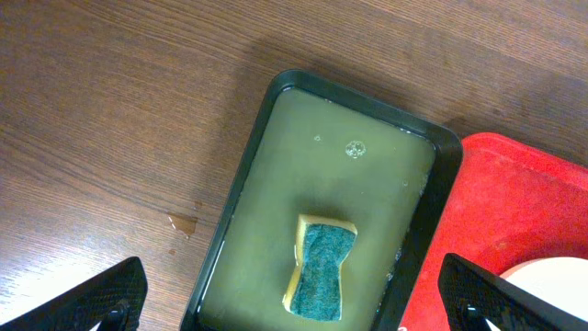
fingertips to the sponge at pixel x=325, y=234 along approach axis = 150 millimeters.
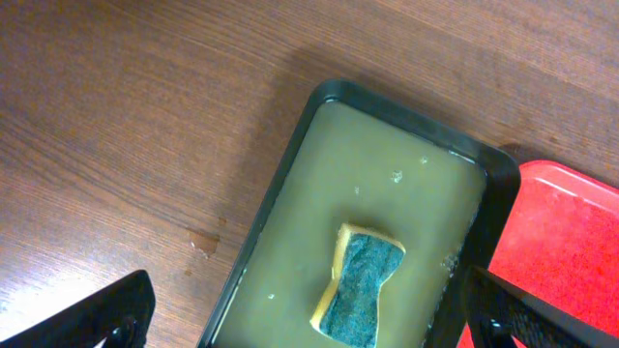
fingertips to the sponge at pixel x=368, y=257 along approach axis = 130 millimeters.
